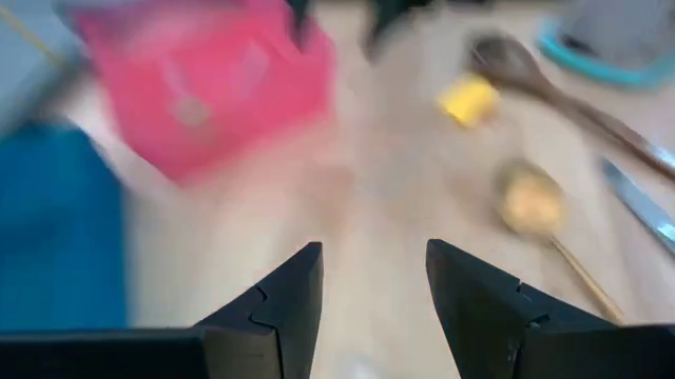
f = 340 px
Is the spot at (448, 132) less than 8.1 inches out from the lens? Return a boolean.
False

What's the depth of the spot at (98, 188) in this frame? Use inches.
10.9 inches.

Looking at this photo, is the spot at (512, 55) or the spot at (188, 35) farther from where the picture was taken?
the spot at (188, 35)

